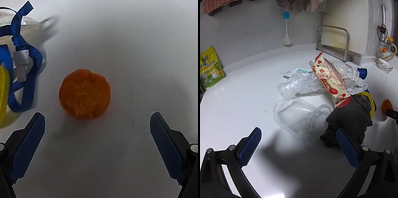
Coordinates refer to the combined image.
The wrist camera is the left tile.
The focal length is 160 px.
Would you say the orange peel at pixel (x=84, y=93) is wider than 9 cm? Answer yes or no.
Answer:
no
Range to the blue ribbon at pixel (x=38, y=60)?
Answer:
18.0 cm
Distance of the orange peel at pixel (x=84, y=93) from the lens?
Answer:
12.9 cm
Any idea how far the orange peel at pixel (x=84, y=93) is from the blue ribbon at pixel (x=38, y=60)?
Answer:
8.6 cm
